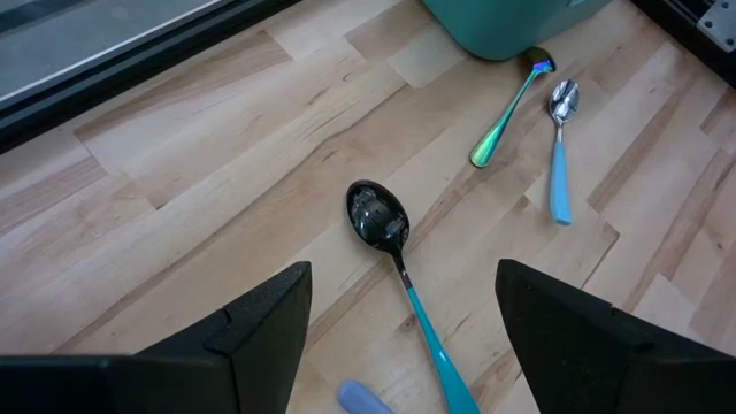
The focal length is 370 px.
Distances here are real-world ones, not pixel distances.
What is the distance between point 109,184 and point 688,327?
0.470m

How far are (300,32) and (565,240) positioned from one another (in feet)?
0.974

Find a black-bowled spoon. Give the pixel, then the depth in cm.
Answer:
[377,215], 27.6 cm

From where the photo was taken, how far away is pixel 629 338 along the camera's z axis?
0.062 metres

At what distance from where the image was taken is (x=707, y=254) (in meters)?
0.342

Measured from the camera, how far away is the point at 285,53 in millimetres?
325

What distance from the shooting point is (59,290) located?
23.2 centimetres

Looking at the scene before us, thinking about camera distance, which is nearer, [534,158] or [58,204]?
[58,204]

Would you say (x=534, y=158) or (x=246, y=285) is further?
(x=534, y=158)

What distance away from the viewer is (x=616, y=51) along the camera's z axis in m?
0.414

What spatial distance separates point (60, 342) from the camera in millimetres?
223

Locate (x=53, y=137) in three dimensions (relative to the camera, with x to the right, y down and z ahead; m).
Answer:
(-0.227, -0.052, 0.263)

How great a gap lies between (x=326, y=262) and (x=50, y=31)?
27.4cm

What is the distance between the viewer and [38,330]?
223 millimetres

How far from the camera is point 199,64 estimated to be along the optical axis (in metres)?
0.305

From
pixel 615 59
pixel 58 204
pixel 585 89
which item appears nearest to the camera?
pixel 58 204

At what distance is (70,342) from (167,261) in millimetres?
69

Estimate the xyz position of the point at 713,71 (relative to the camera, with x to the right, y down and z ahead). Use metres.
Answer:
(0.402, -0.163, 0.434)
